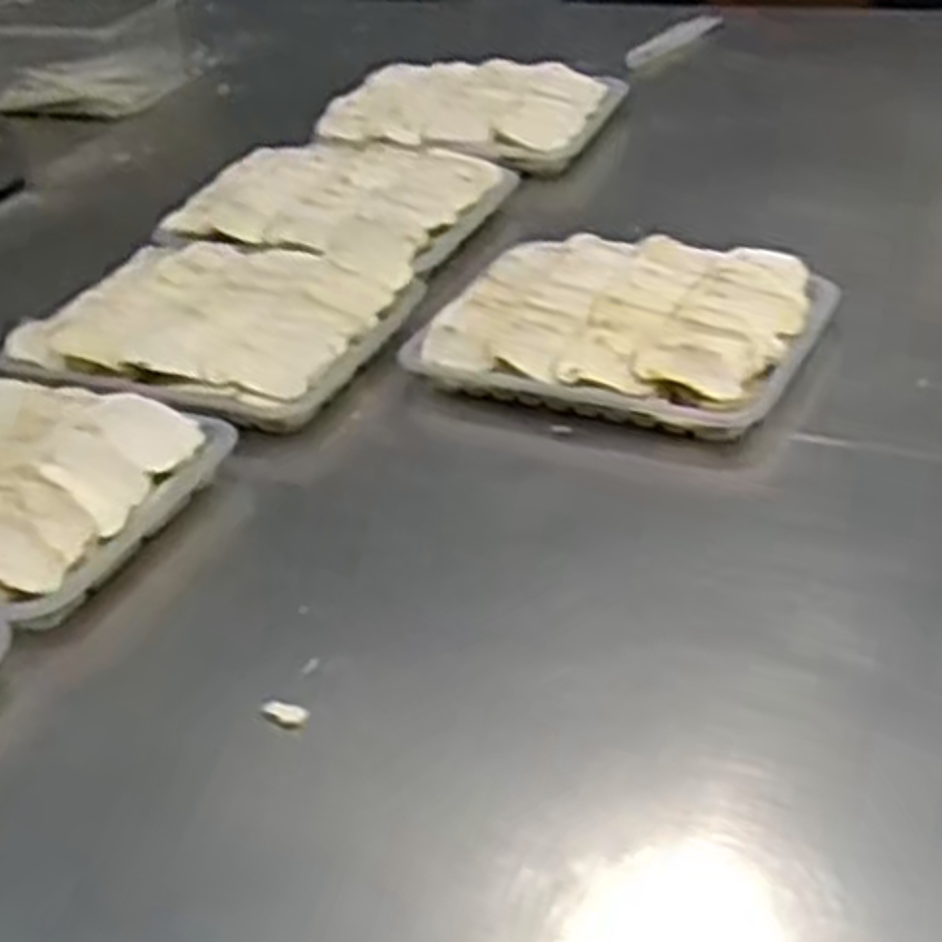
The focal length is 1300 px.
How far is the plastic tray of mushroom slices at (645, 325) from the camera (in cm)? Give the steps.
Endpoints: (398, 360), (838, 290)
Real span: about 21.4 cm
Span in the image = sqrt((838 - 398)^2 + (360 - 290)^2) = 446 px
Depth = focal length * real span / span in the image = 1300 * 21.4 / 446 = 62.4 cm
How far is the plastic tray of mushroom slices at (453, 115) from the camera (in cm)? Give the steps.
Endpoints: (315, 135), (628, 85)
Real span: about 20.9 cm
Span in the image = sqrt((628 - 315)^2 + (135 - 85)^2) = 317 px
Depth = focal length * real span / span in the image = 1300 * 20.9 / 317 = 85.7 cm
